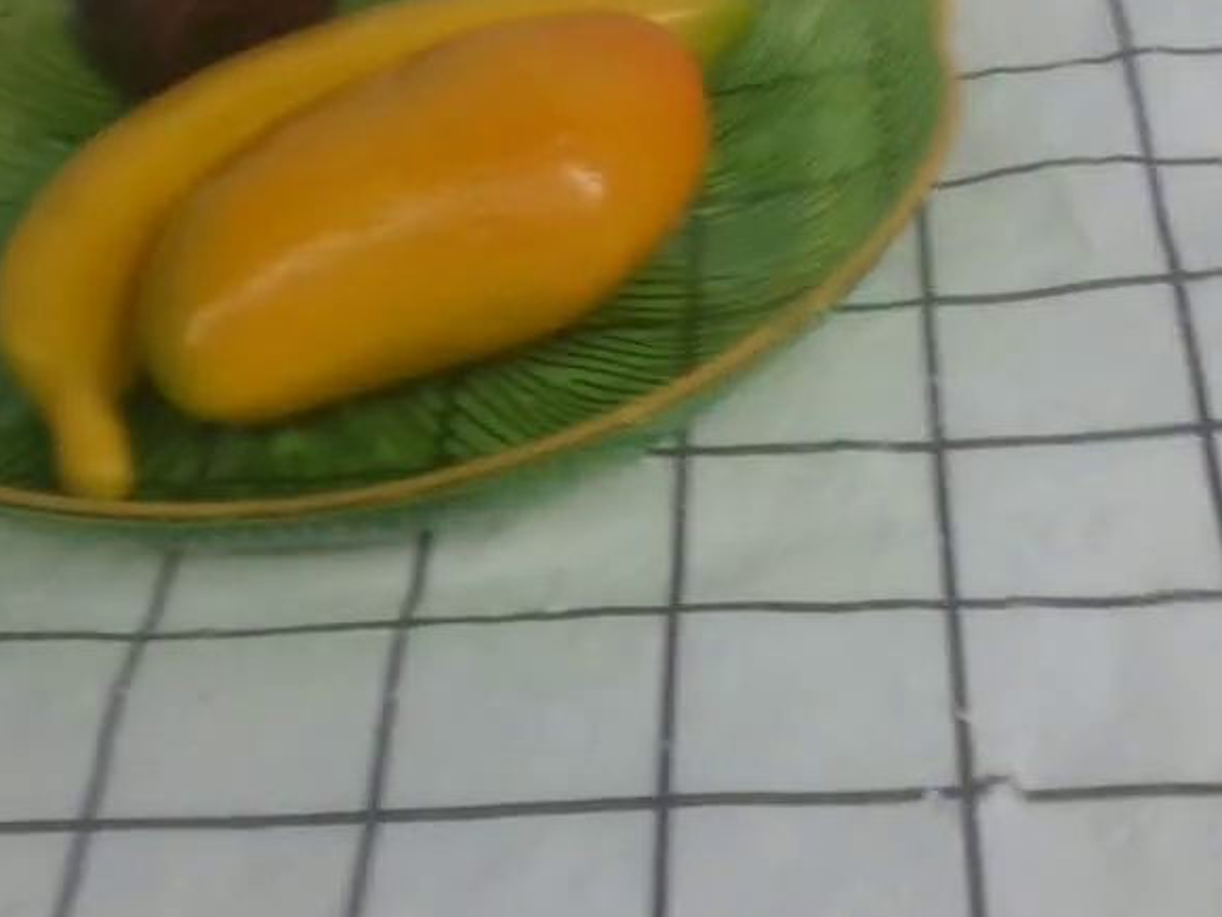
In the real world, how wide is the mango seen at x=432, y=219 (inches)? About 2.2 in
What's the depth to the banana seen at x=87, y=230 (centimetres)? About 36.7 cm
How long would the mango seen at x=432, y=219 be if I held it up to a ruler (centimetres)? About 11.6 cm
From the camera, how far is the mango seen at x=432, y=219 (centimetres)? About 34.4 cm
